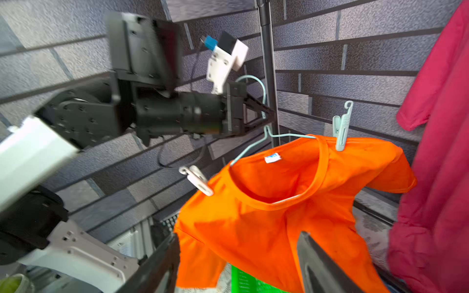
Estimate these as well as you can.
Q1. Looking from the camera, should the label 'the white pin @ (196, 180) is on the left of the mint pin @ (340, 129)' be rejected?
A1. no

Q2. If you edit the photo so the mint pin @ (340, 129) and the white pin @ (196, 180) trade places, would the mint pin @ (340, 129) then be on the left or right of the white pin @ (196, 180)?
A2. left

